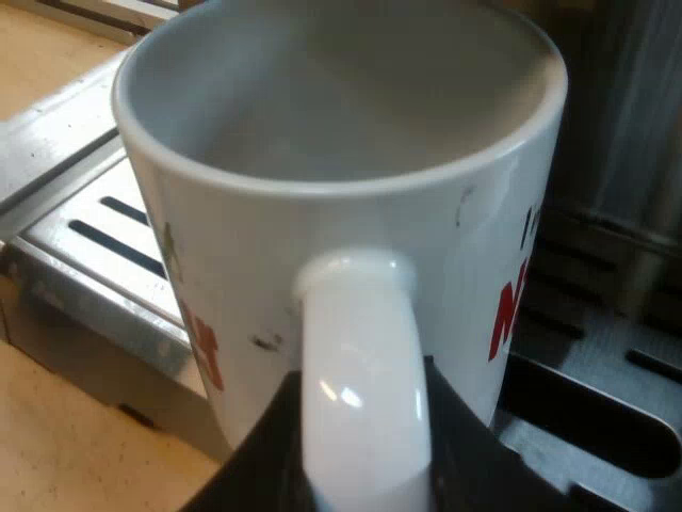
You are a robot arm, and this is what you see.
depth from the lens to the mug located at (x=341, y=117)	6.9 inches
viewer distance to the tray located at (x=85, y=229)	9.8 inches
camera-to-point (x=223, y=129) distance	6.3 inches
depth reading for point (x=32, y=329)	9.8 inches
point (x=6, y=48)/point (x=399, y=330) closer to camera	point (x=399, y=330)
